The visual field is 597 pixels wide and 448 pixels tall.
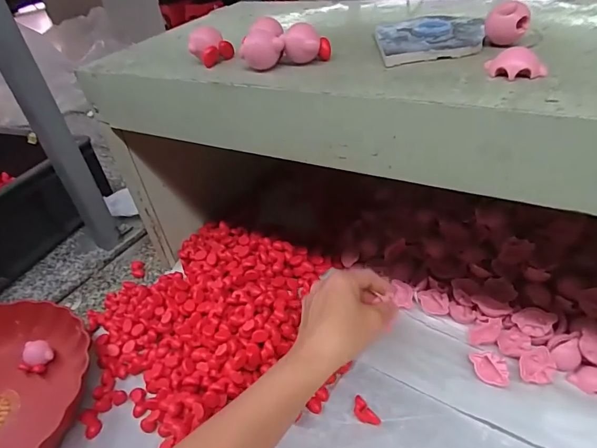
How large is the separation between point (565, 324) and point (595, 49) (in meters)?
0.258

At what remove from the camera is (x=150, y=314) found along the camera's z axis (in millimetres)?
479

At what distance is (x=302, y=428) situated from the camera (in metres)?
0.383

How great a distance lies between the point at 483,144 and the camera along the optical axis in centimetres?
24.4

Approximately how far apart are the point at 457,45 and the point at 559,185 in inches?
5.11

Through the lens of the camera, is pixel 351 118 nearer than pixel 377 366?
Yes

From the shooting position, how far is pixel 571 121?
0.215m

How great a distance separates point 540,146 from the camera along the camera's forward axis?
0.228m

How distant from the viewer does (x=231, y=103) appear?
1.077 ft

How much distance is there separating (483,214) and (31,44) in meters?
1.282

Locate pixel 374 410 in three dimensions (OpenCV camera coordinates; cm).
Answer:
(7.2, 17.9, 38.6)

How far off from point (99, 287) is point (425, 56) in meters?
0.513

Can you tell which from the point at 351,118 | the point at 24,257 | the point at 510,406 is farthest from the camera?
the point at 24,257

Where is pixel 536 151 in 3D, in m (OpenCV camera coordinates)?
(0.136, -0.041, 0.231)

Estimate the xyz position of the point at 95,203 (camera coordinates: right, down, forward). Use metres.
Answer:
(-0.293, -0.029, 0.581)

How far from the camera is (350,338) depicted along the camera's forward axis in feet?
1.068

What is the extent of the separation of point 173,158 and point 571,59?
401 mm

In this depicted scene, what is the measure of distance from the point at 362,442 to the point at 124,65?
420 millimetres

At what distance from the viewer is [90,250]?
24.81 inches

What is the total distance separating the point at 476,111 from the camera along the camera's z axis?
238 mm

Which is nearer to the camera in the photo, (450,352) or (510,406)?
(510,406)

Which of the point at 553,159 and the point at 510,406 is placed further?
the point at 510,406

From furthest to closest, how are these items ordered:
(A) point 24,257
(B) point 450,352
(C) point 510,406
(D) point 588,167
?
(A) point 24,257
(B) point 450,352
(C) point 510,406
(D) point 588,167
